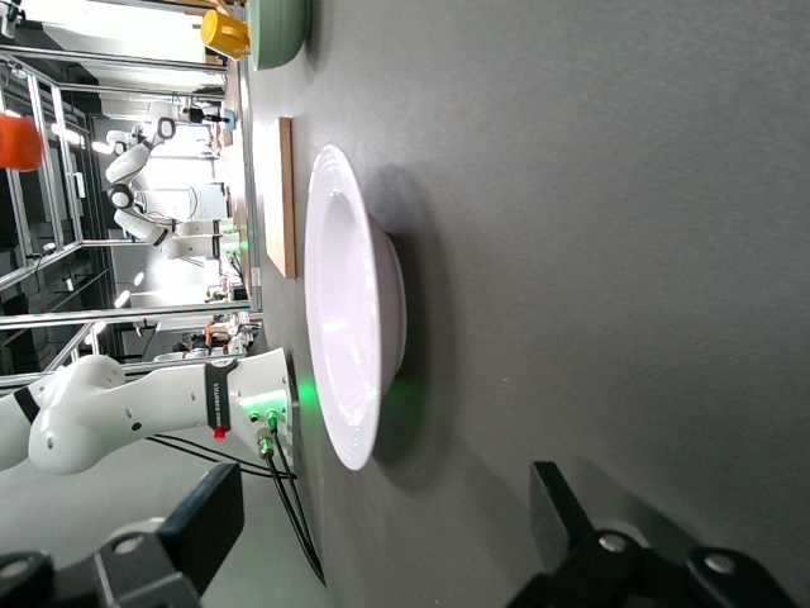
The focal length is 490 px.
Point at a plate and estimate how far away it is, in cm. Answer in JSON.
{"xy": [355, 304], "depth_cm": 37.7}
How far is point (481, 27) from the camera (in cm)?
19.8
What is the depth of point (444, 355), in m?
0.252
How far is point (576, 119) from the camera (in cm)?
15.1
